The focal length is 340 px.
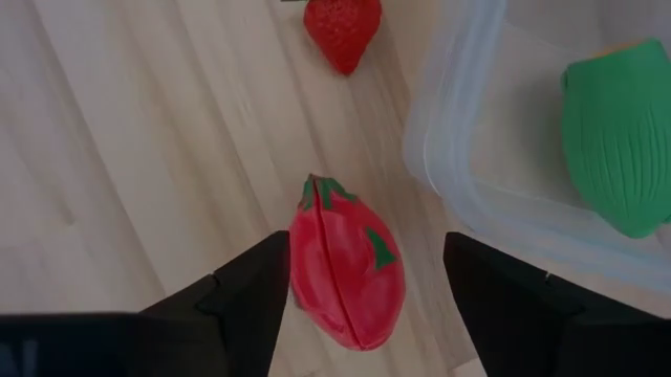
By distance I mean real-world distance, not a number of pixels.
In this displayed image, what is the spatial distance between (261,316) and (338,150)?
93 mm

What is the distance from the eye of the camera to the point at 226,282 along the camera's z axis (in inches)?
2.76

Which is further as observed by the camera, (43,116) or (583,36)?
(583,36)

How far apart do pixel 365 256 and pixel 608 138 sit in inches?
4.24

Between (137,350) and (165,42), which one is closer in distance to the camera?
(137,350)

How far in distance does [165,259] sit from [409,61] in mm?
143

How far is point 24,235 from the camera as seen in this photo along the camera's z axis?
14.0cm

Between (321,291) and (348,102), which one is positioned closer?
(321,291)

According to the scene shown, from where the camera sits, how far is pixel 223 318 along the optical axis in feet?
0.194

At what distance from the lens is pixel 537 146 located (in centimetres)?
16.9

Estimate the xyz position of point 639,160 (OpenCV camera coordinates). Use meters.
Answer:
(0.116, -0.012, 0.130)

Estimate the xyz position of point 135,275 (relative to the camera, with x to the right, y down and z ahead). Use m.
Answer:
(-0.088, 0.037, 0.147)

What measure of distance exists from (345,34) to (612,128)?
0.111 meters

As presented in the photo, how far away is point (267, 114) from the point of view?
0.496 feet

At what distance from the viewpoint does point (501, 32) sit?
0.535 feet

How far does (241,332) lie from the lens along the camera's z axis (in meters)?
0.067

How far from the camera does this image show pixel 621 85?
0.417ft
